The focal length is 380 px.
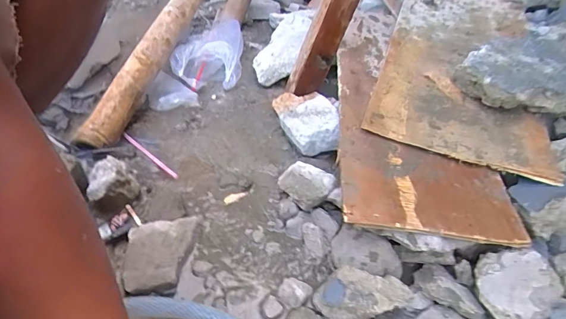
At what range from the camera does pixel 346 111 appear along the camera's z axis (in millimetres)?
652

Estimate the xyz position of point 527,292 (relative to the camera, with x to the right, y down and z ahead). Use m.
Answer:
(0.293, 0.159, 0.450)

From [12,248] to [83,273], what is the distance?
41 mm

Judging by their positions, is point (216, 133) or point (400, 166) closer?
point (400, 166)

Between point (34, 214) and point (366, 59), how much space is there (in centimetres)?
70.1

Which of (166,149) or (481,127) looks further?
(166,149)

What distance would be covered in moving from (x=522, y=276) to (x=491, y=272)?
0.035 metres

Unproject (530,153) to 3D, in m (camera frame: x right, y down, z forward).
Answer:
(0.395, -0.010, 0.602)

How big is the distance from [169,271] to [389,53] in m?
0.622

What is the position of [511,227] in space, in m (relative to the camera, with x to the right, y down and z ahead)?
(0.293, 0.087, 0.483)

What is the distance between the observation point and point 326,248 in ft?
1.778

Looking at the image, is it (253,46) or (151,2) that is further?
(151,2)

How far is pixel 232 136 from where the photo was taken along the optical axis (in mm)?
739

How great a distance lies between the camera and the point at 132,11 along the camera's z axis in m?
1.197

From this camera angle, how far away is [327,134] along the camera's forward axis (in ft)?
2.209

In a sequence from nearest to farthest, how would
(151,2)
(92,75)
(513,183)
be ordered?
(513,183) → (92,75) → (151,2)

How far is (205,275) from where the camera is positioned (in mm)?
500

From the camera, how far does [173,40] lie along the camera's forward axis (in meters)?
0.873

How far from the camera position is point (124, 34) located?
3.392ft

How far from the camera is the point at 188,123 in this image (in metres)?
0.788

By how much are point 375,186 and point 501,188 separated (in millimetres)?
200

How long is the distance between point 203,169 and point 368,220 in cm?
32.3

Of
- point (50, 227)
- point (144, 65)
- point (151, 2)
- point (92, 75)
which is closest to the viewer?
point (50, 227)
